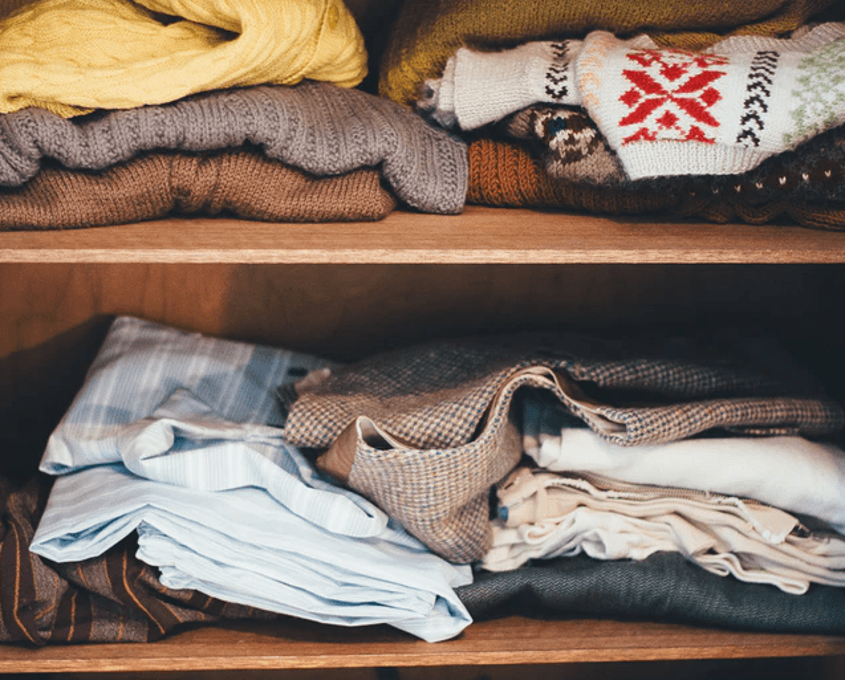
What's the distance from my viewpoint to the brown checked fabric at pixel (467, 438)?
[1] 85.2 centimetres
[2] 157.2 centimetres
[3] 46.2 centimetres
1
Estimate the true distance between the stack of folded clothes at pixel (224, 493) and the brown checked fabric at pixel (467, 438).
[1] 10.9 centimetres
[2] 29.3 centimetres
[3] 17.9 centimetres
3
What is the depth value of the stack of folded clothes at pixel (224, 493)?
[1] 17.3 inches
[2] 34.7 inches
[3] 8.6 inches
2
